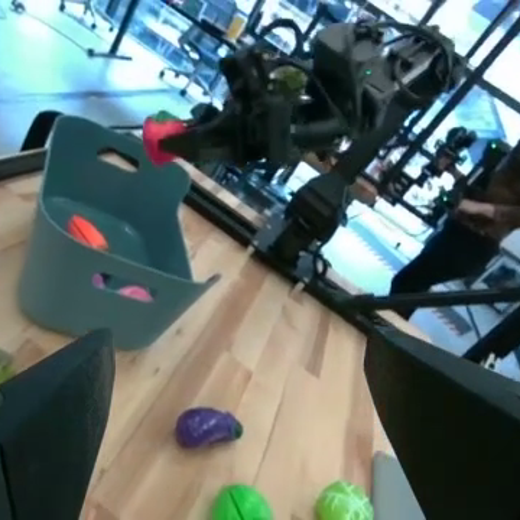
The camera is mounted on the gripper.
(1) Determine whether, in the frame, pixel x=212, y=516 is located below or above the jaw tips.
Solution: below
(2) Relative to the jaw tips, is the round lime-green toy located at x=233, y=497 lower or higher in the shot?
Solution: lower
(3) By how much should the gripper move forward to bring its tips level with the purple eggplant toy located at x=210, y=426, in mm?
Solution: 257 millimeters
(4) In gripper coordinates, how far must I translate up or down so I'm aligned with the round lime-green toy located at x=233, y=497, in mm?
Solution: 244 millimeters down
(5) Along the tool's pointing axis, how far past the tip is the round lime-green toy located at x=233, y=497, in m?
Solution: 0.188 meters
